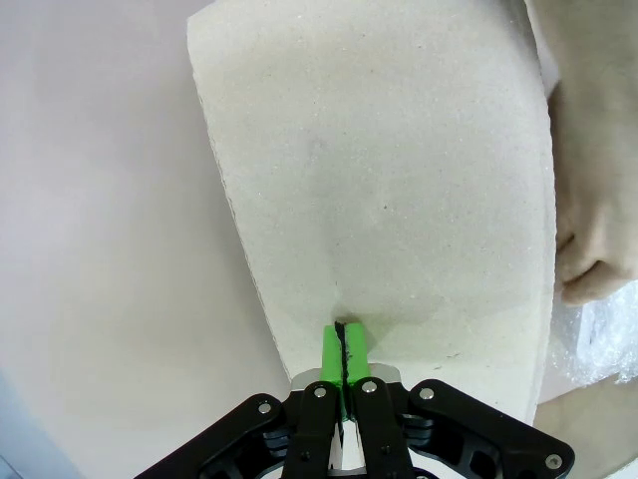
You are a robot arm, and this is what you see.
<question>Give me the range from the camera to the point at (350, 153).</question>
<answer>124mm</answer>
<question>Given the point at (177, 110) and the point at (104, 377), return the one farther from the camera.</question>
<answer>the point at (104, 377)</answer>
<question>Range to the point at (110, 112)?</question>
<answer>189mm</answer>
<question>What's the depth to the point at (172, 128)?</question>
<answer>194mm</answer>
